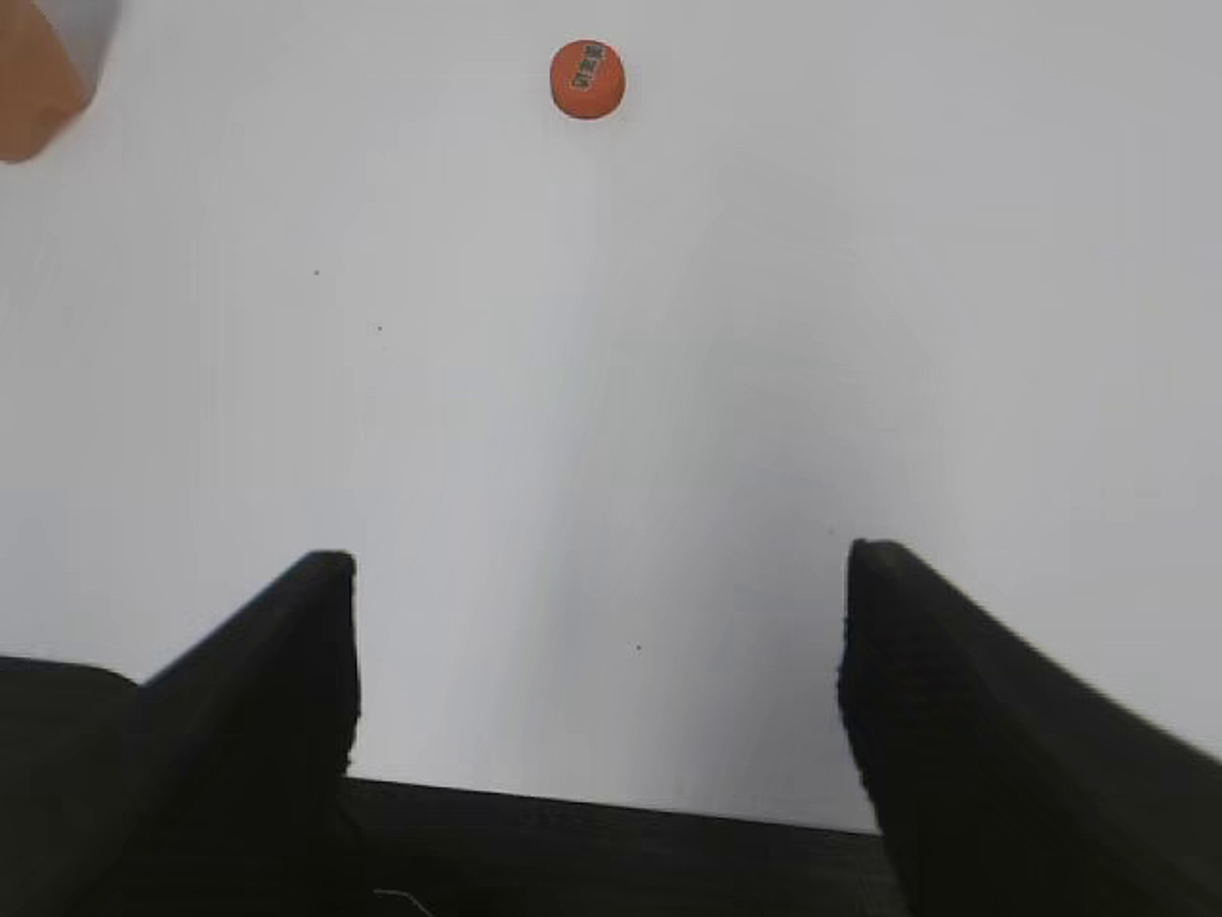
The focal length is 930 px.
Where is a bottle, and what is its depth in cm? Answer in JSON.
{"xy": [44, 94], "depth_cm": 34.6}
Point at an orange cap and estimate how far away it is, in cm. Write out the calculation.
Pixel: (587, 67)
Edge pixels: (589, 41), (589, 117)
Apparent size = 117 - 41 = 76 px
Actual size ≈ 2.7 cm
Depth = focal length × actual size / apparent size = 930 × 2.7 / 76 = 33.0 cm
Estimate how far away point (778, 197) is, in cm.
35.1
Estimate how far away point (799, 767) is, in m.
0.28
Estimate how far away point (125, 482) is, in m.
0.31
